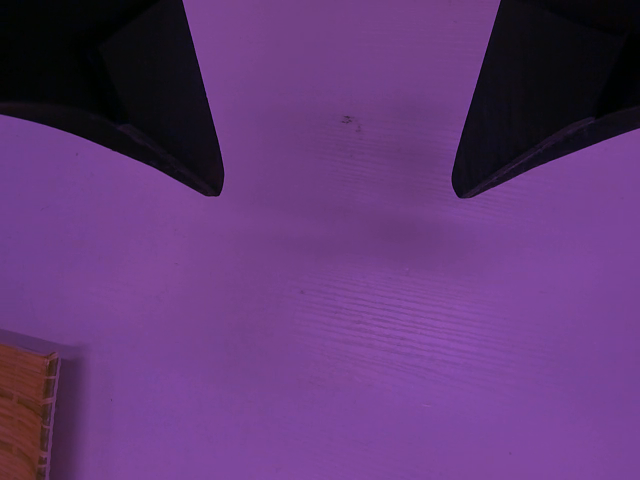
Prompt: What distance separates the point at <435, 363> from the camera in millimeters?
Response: 254 millimeters

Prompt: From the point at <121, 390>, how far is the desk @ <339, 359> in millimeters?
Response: 170 millimeters

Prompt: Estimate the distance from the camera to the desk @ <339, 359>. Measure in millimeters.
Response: 266 millimeters

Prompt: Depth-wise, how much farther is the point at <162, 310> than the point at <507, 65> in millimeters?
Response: 189 millimeters

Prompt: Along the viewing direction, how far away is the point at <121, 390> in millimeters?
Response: 294 millimeters

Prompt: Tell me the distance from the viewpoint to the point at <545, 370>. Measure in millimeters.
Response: 241 millimeters

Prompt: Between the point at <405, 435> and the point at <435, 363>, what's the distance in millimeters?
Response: 50 millimeters

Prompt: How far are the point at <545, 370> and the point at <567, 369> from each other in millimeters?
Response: 13 millimeters

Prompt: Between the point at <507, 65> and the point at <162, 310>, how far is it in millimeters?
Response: 277 millimeters

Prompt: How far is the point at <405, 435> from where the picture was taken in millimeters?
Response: 252 millimeters

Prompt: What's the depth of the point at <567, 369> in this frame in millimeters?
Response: 239 millimeters

